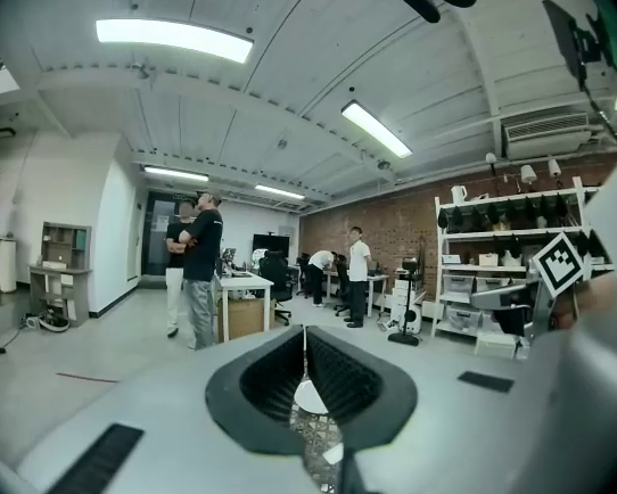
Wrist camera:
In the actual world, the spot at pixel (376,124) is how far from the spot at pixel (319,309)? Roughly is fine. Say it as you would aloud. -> three hundred thirty-one centimetres
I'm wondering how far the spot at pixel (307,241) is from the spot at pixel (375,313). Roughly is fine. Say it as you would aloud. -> three hundred twenty-seven centimetres
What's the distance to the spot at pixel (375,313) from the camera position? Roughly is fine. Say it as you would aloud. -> three hundred nineteen centimetres
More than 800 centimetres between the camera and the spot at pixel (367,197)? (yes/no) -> no
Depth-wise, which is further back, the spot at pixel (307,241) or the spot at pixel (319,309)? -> the spot at pixel (307,241)
